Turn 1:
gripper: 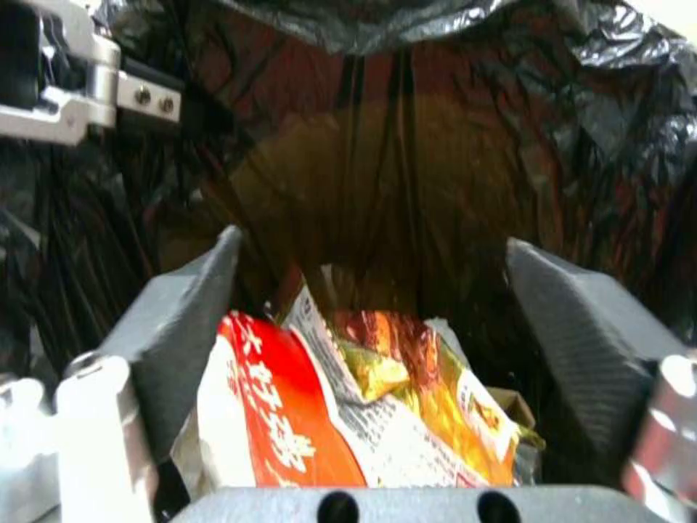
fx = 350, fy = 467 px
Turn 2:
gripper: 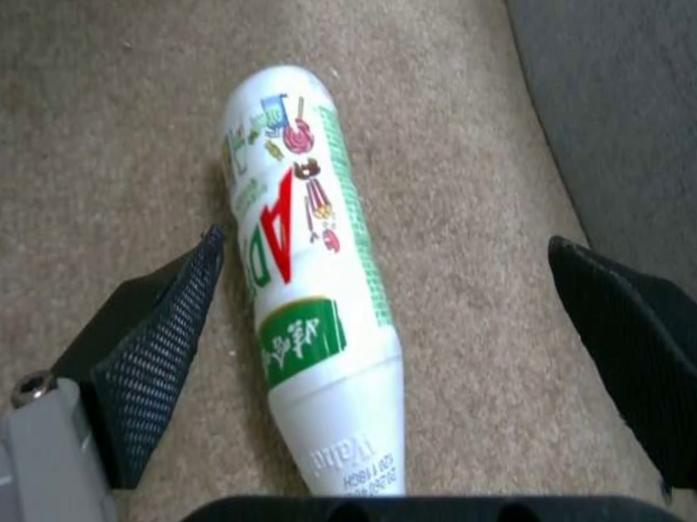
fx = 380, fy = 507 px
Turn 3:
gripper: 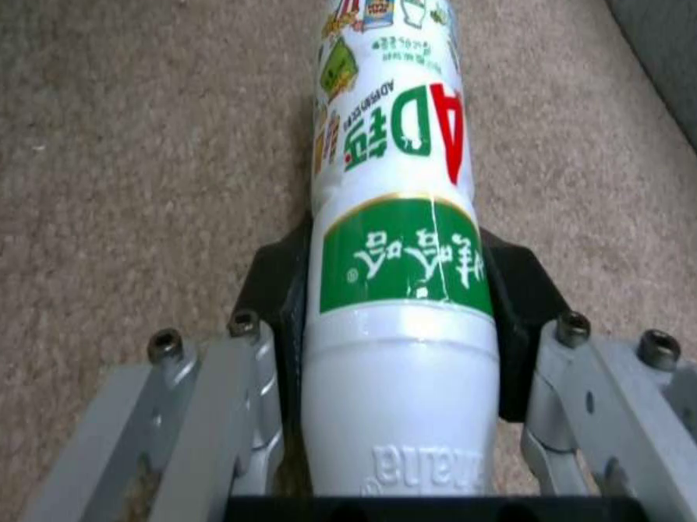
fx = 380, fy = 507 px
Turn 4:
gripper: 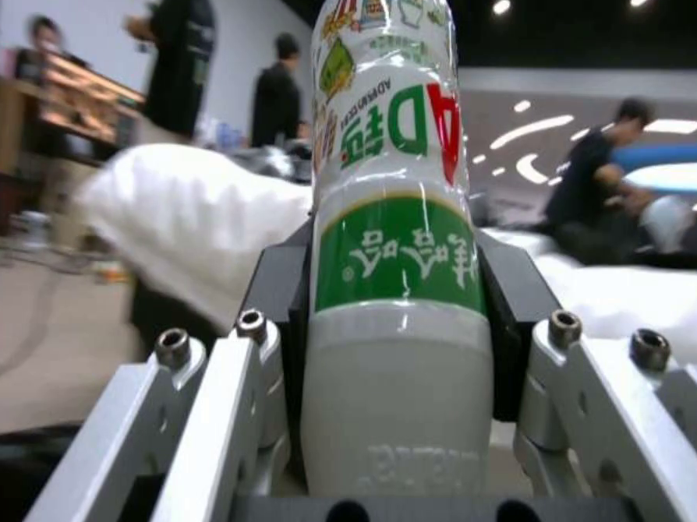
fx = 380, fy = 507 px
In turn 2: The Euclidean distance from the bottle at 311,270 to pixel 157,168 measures 9.3 cm.
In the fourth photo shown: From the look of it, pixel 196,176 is 78.9 cm from the camera.
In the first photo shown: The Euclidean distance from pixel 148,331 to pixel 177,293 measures 1.4 cm.
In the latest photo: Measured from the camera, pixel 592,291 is 34.4 cm away.
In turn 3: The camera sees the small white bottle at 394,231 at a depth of 8.8 cm.
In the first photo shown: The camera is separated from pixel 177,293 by 9.4 cm.
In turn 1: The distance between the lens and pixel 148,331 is 8.1 cm.
